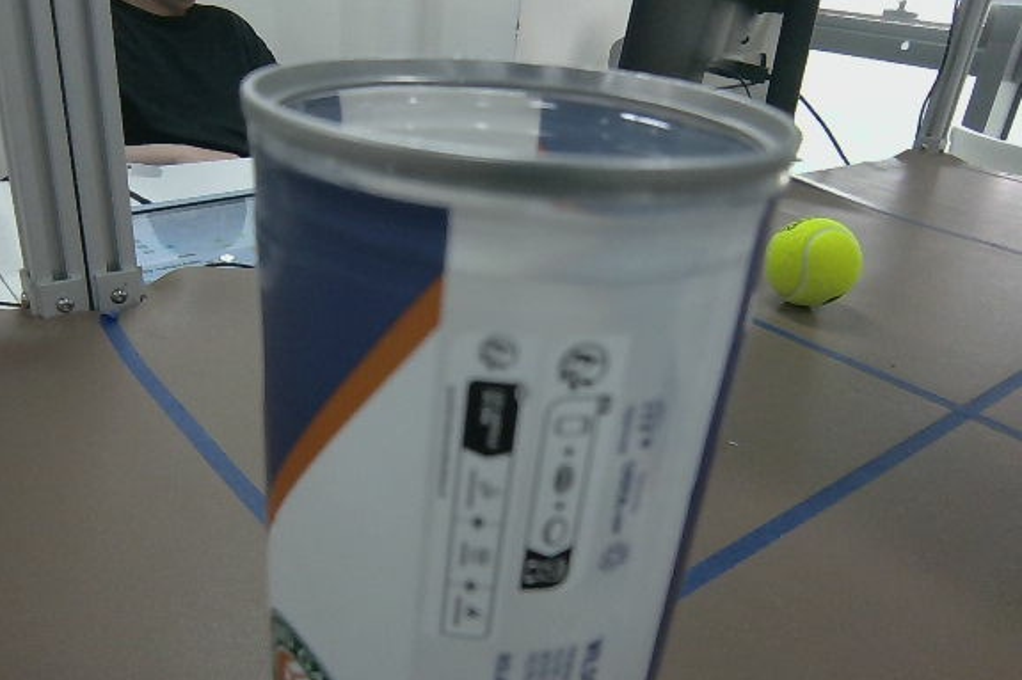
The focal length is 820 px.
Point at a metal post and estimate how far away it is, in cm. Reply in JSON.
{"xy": [45, 2], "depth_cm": 44.2}
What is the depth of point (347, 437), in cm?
10.6
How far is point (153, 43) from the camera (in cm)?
152.8
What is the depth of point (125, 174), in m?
0.50
